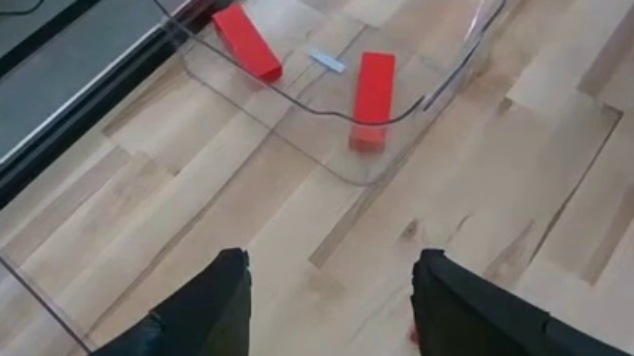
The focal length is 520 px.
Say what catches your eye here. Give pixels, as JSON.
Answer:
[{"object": "clear bins", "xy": [456, 42]}]

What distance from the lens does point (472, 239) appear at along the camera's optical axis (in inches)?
15.55

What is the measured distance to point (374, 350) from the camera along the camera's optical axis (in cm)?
35.8

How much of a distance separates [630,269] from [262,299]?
0.874 feet

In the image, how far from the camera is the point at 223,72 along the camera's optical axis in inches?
18.59

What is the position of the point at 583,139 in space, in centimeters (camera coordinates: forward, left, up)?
(43.4, -21.8, 3.2)

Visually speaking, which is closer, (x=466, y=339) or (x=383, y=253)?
(x=466, y=339)

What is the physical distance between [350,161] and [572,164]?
6.99 inches

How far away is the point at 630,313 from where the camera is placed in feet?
1.207

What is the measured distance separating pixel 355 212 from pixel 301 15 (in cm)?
21.4

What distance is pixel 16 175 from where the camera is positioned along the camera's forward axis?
16.20 inches

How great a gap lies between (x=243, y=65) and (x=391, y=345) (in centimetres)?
26.2

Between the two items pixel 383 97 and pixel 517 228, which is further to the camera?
pixel 383 97

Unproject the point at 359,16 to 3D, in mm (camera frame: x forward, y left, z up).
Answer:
(503, -41, 156)

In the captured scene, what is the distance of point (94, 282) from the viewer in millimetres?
382

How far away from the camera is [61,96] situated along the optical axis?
1.511 meters

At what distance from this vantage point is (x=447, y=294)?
0.086m

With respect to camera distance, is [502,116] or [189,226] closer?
[189,226]
